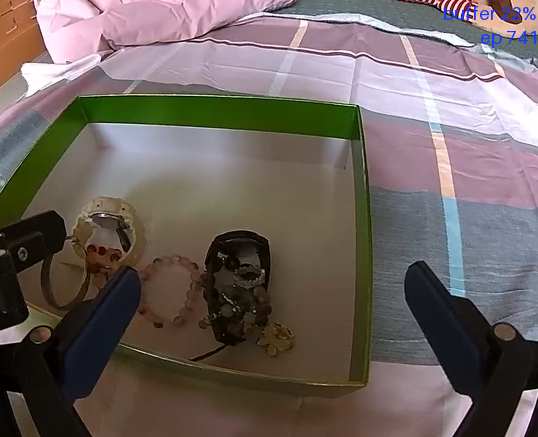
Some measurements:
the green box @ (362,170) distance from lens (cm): 20.0
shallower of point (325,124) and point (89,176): point (325,124)
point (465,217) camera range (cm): 25.0
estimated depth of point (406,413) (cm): 16.4
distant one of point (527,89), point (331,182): point (527,89)
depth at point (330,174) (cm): 28.0
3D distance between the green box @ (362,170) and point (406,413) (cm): 16.5
